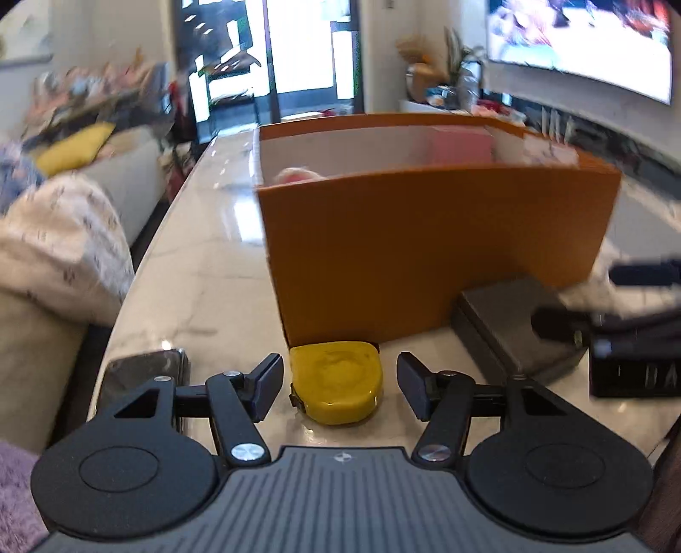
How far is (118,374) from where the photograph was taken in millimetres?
183

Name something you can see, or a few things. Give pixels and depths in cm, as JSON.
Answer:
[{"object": "phone-like dark slab", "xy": [145, 370], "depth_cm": 18.8}, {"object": "orange box", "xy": [430, 251], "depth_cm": 17.8}, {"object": "marble table", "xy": [200, 272], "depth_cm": 29.7}, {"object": "yellow tape measure", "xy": [336, 385], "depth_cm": 16.8}]

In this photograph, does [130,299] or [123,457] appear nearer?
[123,457]

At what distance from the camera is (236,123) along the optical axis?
2.473 metres

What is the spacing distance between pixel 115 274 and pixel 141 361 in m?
0.660

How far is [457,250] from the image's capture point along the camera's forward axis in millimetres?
183

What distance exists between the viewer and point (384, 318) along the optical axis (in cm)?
20.3

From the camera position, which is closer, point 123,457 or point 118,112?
point 123,457

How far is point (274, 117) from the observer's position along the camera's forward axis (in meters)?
2.561

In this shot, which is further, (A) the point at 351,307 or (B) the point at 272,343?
(B) the point at 272,343

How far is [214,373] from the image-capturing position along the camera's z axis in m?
0.203

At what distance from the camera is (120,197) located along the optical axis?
0.880m

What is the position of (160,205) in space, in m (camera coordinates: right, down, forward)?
(-0.949, -0.411, 1.409)

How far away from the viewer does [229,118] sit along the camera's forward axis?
242.3 centimetres

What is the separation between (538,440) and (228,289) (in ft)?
0.878

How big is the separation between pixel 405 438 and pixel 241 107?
9.449ft

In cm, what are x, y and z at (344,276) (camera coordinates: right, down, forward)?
(0.0, -0.5, 17.4)

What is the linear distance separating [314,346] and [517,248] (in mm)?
152
